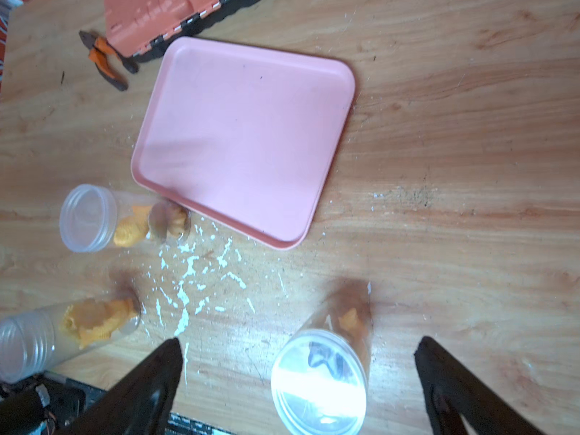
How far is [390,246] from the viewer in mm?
257

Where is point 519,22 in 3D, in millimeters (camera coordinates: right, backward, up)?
(226, -226, 179)

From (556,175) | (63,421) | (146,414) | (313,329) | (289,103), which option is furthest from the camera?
(63,421)

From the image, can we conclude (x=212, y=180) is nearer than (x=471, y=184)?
No

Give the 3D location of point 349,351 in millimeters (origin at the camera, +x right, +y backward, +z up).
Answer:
(40, -161, -82)

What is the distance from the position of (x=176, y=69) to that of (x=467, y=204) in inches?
17.09

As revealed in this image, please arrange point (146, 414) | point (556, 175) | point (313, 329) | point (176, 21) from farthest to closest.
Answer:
point (176, 21)
point (556, 175)
point (313, 329)
point (146, 414)

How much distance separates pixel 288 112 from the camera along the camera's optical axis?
30.8 centimetres

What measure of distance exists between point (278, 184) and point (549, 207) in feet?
0.884

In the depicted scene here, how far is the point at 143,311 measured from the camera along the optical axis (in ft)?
1.244

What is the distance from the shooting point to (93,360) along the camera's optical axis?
16.16 inches

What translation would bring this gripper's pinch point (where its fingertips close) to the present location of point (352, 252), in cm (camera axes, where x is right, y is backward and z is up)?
(6.6, -17.5, 1.3)

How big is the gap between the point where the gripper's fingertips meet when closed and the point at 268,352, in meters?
0.232

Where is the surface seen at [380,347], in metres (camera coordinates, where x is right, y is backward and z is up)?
(0.096, -0.255, -0.127)

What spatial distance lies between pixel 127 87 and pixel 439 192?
0.502m

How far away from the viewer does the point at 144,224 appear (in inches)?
11.71

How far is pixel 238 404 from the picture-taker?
0.311 metres

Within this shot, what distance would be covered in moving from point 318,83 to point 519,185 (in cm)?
23.3

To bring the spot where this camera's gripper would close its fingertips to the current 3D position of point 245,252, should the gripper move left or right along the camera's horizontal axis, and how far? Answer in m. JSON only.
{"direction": "left", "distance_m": 0.061}

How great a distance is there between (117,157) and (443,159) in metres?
0.486

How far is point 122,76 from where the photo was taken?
431 millimetres

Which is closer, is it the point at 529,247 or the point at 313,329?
the point at 313,329

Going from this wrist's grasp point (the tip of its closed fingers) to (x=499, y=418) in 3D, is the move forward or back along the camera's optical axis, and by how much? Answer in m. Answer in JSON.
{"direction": "back", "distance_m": 0.038}

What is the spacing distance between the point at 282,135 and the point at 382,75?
13.3 cm

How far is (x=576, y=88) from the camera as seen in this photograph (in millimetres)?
208

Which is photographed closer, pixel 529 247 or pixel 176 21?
pixel 529 247

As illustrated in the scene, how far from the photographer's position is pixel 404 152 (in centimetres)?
25.8
